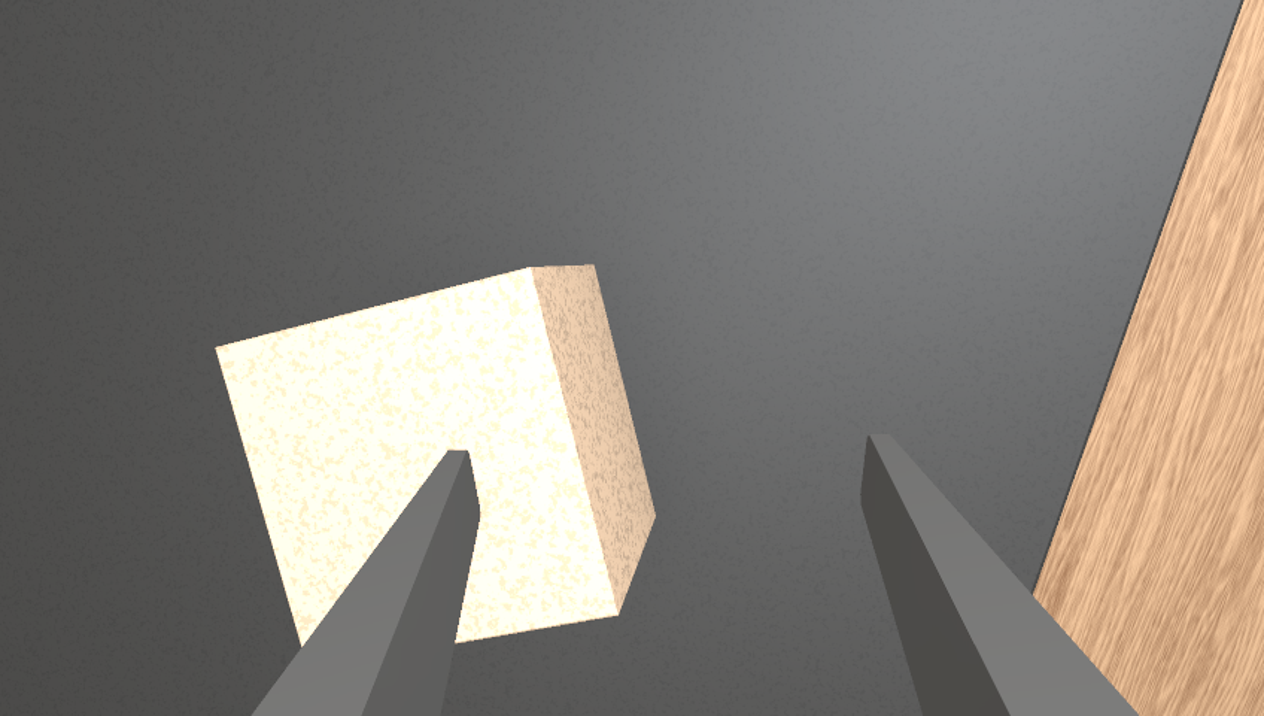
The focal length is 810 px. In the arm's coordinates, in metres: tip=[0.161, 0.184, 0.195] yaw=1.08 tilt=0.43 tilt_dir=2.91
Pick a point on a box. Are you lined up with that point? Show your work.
Box: pixel (434, 393)
Where the gripper would land: (719, 344)
Offset right in the image ≈ -0.082 m
Offset up in the image ≈ -0.003 m
Image right, in the arm's axes = (cos(yaw), sin(yaw)) = (cos(1.08), sin(1.08)) = (0.471, 0.882)
Image up, in the arm's axes = (-sin(yaw), cos(yaw)) = (-0.882, 0.471)
Move = offset right × image right + offset up × image up = -0.082 × (0.471, 0.882) + (-0.003) × (-0.882, 0.471) = (-0.036, -0.074) m
Target = tip + move = (0.161, 0.184) + (-0.036, -0.074) = (0.125, 0.110) m
Length of the move = √((-0.036)² + (-0.074)²) = 0.082 m
Lined up (within 0.02 m)? 0.082 ≥ 0.02, so no
